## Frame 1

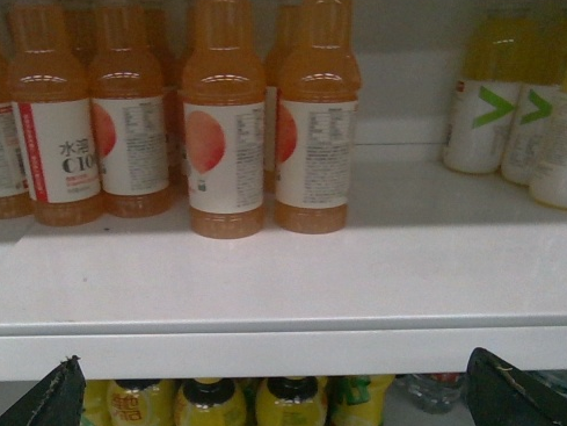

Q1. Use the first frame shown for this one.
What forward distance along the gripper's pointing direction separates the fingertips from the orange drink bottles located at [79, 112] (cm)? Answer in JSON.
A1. {"estimate_cm": 31.7}

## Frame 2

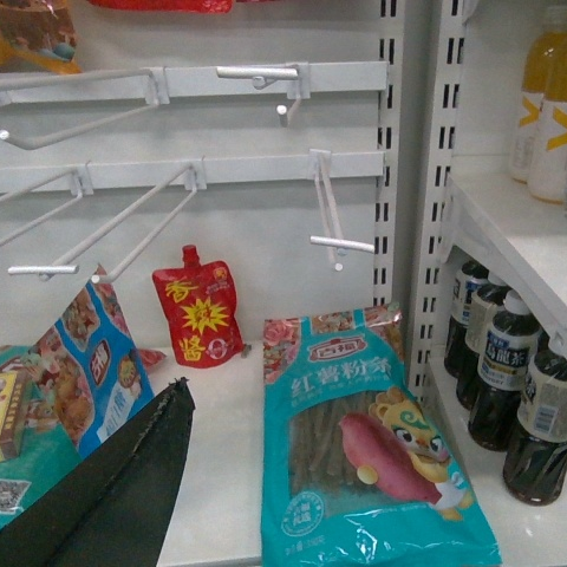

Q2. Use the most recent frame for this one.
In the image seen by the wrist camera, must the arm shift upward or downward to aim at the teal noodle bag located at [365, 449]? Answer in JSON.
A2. {"estimate": "down"}

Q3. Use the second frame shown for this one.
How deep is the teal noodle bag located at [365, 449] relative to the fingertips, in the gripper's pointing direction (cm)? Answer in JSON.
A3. {"estimate_cm": 25.2}

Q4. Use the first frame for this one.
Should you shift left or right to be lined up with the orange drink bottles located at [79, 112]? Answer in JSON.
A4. {"estimate": "left"}

